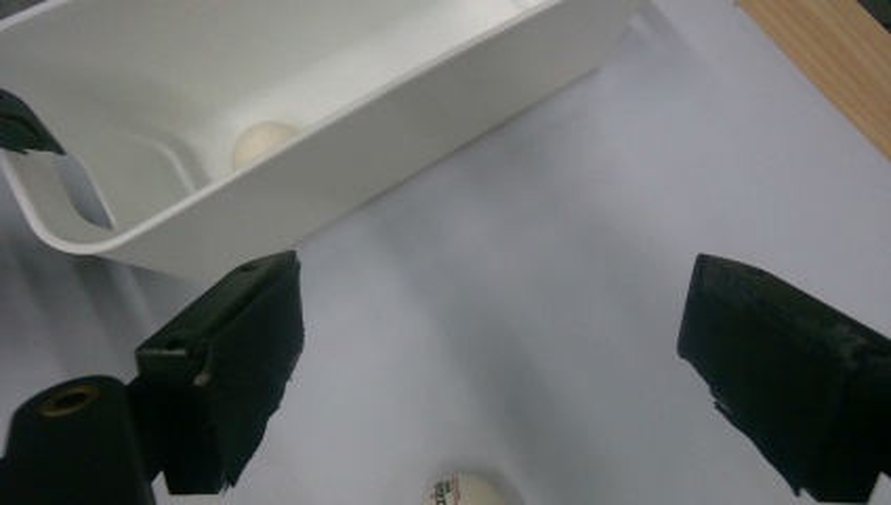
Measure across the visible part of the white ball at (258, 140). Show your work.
Physical size ≈ 3.0 cm
Edge pixels: (232, 156), (286, 124)
Size in the image = sqrt((286 - 232)^2 + (156 - 124)^2) = 63 px
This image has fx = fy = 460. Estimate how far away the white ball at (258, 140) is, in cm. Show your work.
Depth = focal length * physical size / size in the image = 460 * 3.0 / 63 = 21.9 cm
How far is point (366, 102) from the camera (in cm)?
15.7
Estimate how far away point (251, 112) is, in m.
0.255
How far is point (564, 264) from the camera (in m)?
0.243
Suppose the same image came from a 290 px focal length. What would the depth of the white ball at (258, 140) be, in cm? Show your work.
Depth = focal length * physical size / size in the image = 290 * 3.0 / 63 = 13.8 cm
